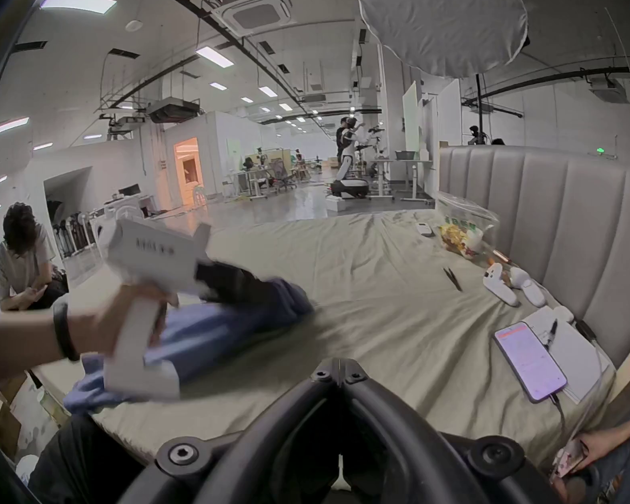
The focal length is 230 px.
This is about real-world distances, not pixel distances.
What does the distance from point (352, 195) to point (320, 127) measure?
402.4cm

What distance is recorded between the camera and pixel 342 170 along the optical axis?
13.120ft

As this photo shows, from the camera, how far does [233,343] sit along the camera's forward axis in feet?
1.24

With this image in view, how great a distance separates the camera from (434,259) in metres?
0.60

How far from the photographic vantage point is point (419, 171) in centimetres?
400.9

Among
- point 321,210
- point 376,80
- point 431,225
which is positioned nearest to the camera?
point 431,225

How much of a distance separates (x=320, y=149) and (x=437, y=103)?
4.62 metres

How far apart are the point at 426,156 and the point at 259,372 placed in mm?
3882

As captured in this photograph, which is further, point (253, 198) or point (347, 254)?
point (253, 198)

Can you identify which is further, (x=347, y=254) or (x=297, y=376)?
(x=347, y=254)

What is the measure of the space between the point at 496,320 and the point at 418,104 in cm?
414.5

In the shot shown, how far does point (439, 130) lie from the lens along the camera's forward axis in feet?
8.91

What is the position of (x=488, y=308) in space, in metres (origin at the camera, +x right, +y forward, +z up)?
(0.362, 0.371, -0.115)

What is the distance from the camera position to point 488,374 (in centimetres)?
24.1

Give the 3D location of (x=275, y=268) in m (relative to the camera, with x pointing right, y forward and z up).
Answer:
(-0.121, 0.682, -0.048)

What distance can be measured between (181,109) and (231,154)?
2298mm

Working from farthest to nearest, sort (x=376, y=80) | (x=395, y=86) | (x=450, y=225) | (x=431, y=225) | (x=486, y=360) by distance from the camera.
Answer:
(x=376, y=80) > (x=395, y=86) > (x=431, y=225) > (x=450, y=225) > (x=486, y=360)

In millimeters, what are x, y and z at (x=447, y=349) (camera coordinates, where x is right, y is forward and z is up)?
(216, 307, -160)

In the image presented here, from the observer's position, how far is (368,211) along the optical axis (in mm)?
3184

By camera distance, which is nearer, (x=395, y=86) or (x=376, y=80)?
(x=395, y=86)

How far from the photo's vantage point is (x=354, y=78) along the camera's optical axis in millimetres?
5986

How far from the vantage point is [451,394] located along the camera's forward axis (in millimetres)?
235

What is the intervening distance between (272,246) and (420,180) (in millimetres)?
4209
